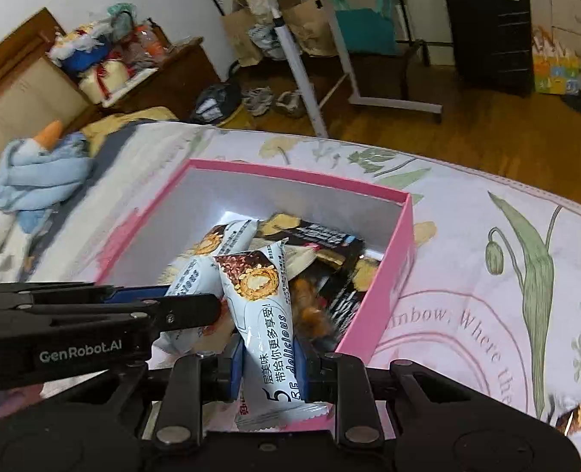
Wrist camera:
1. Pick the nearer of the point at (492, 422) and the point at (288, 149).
The point at (492, 422).
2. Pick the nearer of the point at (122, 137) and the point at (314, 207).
The point at (314, 207).
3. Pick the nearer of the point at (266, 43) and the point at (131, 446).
The point at (131, 446).
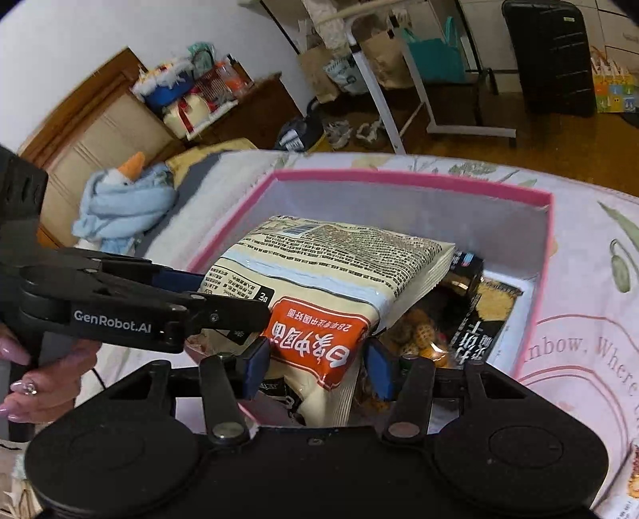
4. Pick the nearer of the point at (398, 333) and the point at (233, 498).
The point at (233, 498).
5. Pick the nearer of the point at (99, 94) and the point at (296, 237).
The point at (296, 237).
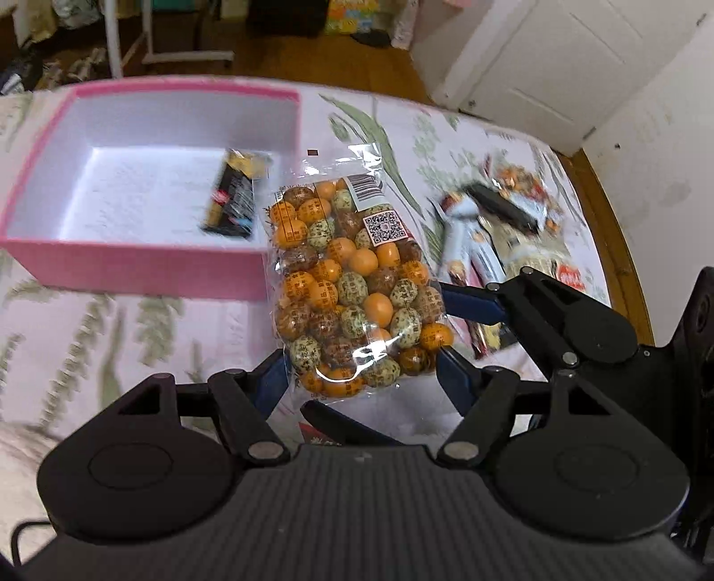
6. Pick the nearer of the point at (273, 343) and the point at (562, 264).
The point at (273, 343).
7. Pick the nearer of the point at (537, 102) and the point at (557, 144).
The point at (537, 102).
